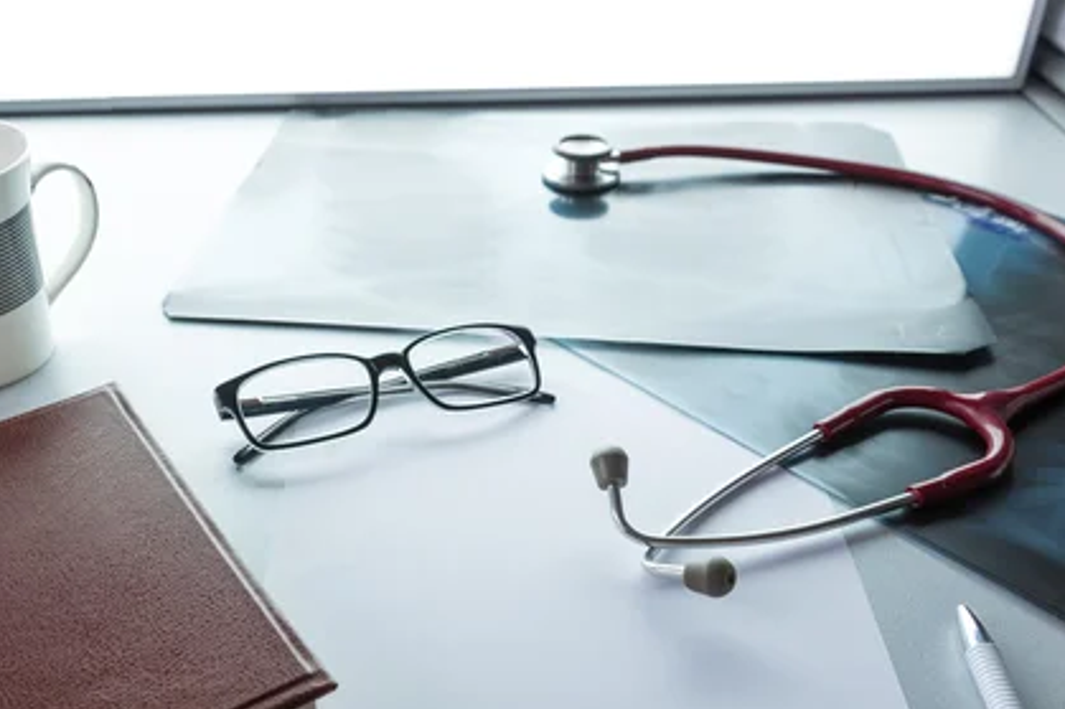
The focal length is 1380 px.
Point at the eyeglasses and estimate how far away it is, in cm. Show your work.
Location: (364, 384)
Endpoints: (217, 415), (535, 357)
Apparent size = sqrt((535 - 217)**2 + (415 - 357)**2) = 323 px
Actual size ~ 14.0 cm
Distance from the camera = focal length * actual size / apparent size = 1380 * 14.0 / 323 = 59.8 cm
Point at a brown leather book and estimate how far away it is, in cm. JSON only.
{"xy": [26, 667], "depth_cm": 43.2}
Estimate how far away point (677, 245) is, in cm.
70.3
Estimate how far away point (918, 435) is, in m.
0.56
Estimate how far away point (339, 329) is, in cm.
64.4
